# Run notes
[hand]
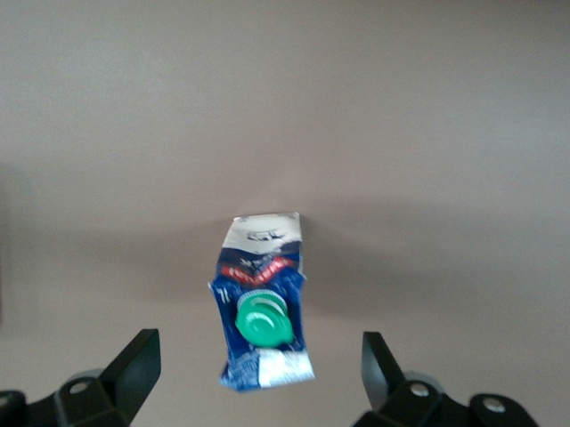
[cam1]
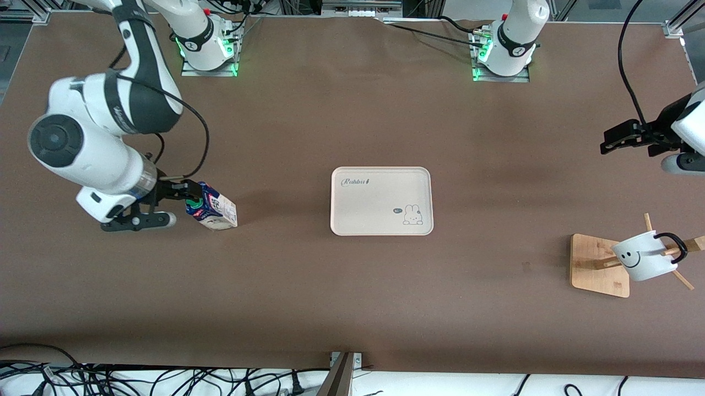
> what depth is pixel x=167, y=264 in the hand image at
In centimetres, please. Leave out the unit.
41
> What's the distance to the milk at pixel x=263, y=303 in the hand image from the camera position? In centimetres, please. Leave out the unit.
22
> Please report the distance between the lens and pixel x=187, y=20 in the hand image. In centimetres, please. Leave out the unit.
35
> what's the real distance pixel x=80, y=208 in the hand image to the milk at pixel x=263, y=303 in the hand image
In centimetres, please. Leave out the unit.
29
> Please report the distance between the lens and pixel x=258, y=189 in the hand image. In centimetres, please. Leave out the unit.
39
